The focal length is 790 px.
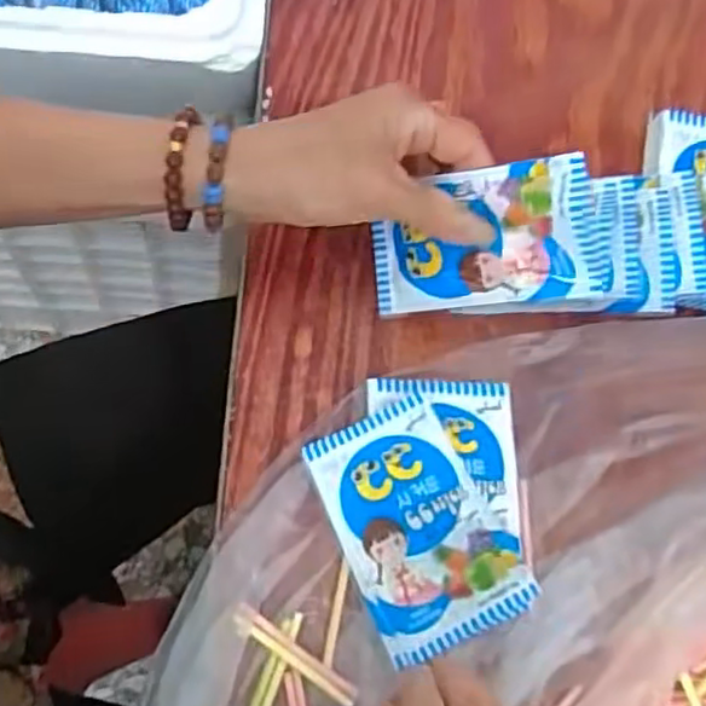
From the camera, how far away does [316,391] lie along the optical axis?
1.313 ft

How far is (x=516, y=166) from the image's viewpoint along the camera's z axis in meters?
0.35

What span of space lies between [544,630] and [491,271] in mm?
161

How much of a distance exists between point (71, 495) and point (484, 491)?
0.30m

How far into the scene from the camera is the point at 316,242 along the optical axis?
1.388 ft

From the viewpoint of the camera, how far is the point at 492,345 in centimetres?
41.0

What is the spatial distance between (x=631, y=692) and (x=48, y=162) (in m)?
0.34

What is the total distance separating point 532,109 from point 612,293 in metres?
0.13

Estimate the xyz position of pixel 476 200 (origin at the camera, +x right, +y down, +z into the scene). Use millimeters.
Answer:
(53, -70, 363)

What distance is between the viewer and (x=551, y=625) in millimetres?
378

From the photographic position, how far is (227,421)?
1.279 ft

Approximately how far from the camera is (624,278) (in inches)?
15.60

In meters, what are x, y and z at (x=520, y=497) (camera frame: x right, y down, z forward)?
(0.076, 0.066, 0.398)

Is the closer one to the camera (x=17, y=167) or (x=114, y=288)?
(x=17, y=167)

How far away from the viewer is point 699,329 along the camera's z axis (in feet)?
1.29

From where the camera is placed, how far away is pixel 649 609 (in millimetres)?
369

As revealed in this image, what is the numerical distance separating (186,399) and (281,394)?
0.19 m

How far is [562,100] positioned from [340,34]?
0.14 m

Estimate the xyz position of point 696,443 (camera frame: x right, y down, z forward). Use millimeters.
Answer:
(153, 38, 393)
